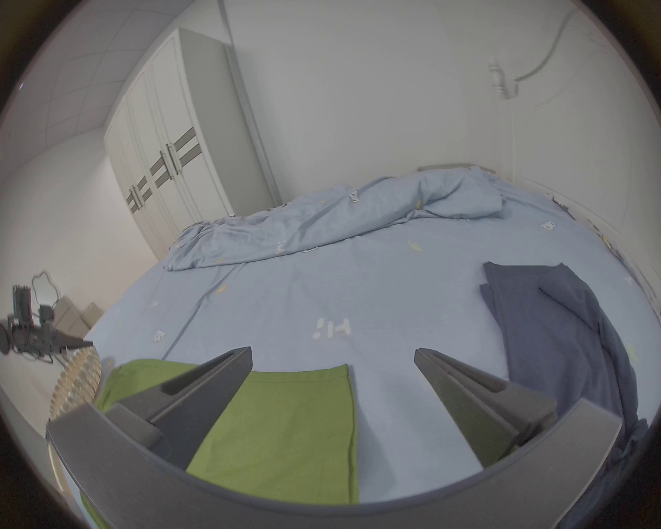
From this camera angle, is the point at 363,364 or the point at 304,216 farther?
the point at 304,216

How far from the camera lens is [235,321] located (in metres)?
0.280

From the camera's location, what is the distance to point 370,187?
19.72 inches

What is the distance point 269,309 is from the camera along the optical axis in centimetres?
28.7

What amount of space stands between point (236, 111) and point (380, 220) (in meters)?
1.469

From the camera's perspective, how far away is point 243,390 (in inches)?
6.81

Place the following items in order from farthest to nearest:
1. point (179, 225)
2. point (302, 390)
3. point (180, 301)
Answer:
point (179, 225) → point (180, 301) → point (302, 390)

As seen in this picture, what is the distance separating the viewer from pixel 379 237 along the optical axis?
0.395 meters

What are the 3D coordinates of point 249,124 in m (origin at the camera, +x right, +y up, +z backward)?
(-0.636, 1.112, -1.115)

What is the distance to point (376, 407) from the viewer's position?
0.443ft

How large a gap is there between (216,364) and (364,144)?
1393mm

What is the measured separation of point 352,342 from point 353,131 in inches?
52.82

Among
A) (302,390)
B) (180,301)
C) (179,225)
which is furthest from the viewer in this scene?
(179,225)

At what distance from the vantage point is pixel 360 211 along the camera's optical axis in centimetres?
42.9

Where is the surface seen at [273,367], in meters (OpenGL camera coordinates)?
(-0.069, -0.126, -0.194)

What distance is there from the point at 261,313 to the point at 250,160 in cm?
137.0

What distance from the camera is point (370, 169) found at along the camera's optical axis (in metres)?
1.186

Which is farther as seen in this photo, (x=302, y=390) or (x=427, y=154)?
(x=427, y=154)

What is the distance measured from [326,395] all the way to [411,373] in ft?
0.287

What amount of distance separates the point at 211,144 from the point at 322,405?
1328 mm

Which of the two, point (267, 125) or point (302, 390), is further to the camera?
point (267, 125)

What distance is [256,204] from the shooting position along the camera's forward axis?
4.152 feet

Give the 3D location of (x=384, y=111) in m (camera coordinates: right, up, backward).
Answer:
(0.367, 1.025, -0.942)
